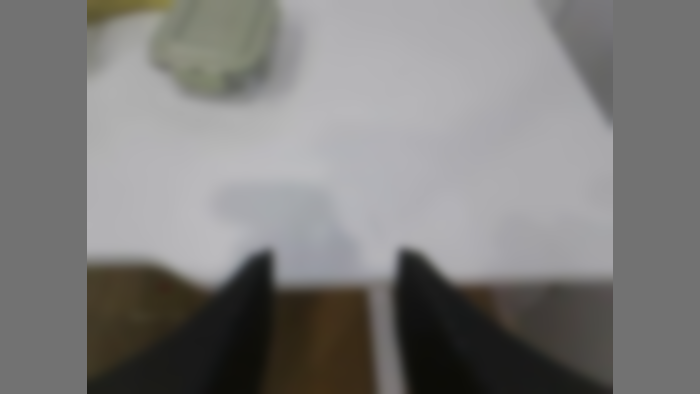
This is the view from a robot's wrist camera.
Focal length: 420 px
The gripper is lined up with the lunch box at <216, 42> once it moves 10.1 cm to the left and 3.6 cm up.
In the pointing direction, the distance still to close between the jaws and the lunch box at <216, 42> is 31.5 cm.
